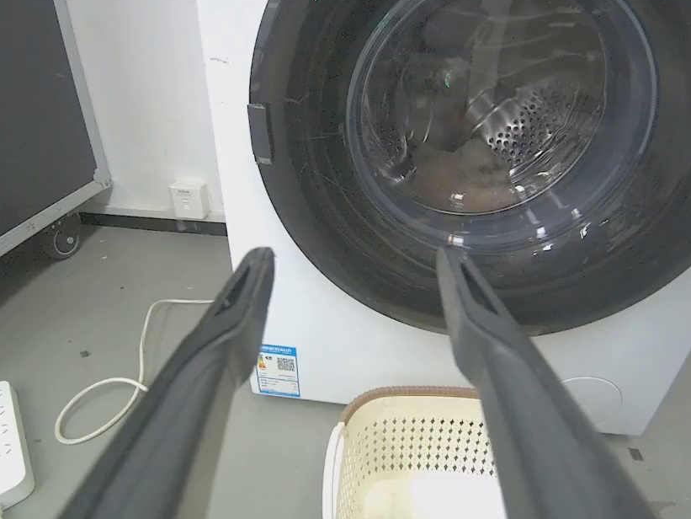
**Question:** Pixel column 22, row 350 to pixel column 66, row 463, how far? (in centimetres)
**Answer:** 33.3 cm or so.

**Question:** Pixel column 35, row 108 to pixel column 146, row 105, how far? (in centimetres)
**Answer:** 24.4 cm or so.

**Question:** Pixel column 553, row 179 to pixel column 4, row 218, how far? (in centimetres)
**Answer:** 106.2 cm or so.

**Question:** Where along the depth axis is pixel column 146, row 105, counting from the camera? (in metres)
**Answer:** Its depth is about 1.088 m.

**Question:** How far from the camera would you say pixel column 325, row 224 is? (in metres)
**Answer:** It's 0.483 m away.

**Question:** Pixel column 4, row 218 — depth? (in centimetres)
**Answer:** I'd say 88.5 cm.

